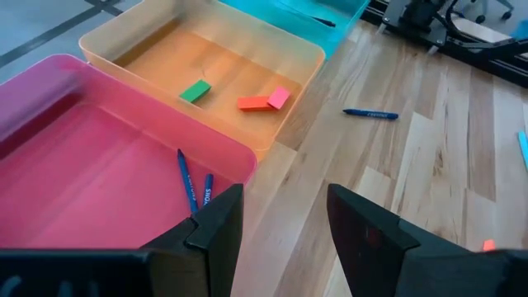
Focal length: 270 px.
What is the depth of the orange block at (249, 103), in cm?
37.8
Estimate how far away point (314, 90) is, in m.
0.41
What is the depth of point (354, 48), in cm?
48.5
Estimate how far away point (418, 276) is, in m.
0.06
